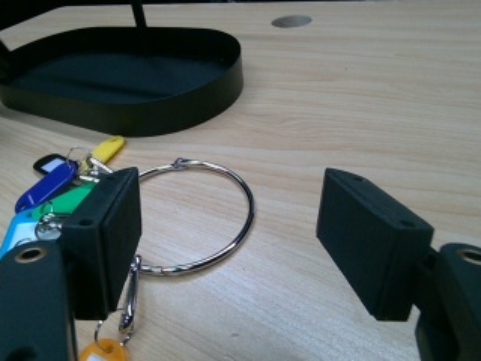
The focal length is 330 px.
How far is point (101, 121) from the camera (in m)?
0.260
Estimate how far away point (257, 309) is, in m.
0.141
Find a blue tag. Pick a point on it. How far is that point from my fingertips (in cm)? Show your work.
Where the fingertips would meet: pixel (229, 199), depth ≈ 11.2 cm
Blue tag: pixel (59, 176), depth ≈ 21.4 cm
Forward = object depth − fingertip depth = 21.4 − 11.2 = 10.2 cm
Right of the fingertips ≈ -10.4 cm
Down from the fingertips ≈ -0.9 cm
Straight-line distance = √(forward² + right² + down²) = √(10.2² + (-10.4)² + (-0.9)²) = 14.6 cm
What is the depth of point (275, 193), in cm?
19.1
